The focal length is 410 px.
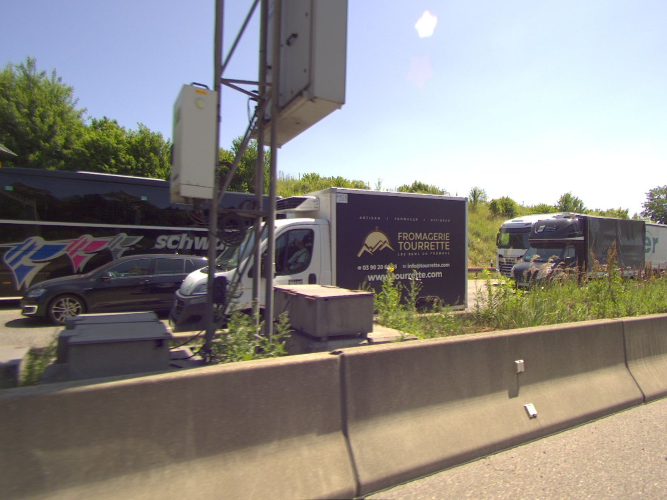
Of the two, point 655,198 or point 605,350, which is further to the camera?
point 655,198

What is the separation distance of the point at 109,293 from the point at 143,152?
747 inches

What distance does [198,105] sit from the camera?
117 inches

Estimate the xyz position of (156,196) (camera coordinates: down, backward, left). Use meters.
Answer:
(-0.41, -3.27, 1.38)

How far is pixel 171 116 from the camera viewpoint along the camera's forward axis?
116 inches

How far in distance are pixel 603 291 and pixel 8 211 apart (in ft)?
44.0

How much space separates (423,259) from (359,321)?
4.61 metres

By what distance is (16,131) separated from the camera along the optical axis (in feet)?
78.9

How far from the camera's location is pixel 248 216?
349cm

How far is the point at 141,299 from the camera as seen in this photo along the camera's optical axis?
30.9 ft

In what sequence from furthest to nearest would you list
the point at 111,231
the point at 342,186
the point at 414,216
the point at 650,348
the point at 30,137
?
1. the point at 30,137
2. the point at 111,231
3. the point at 414,216
4. the point at 342,186
5. the point at 650,348

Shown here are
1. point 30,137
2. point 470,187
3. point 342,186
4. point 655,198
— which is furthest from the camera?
point 655,198

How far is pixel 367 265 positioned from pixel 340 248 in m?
0.62

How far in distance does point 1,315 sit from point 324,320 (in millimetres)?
9680

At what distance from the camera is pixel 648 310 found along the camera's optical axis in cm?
502

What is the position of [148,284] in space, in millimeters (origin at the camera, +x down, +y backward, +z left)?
(757, -9494, 4186)

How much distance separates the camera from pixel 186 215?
320cm

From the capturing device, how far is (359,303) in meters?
3.24

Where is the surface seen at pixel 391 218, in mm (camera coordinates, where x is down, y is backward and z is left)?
(-552, -7436, -1053)

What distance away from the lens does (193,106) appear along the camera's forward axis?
2955 millimetres

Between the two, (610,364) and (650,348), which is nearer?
(610,364)

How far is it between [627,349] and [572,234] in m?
14.4

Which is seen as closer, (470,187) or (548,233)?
(548,233)
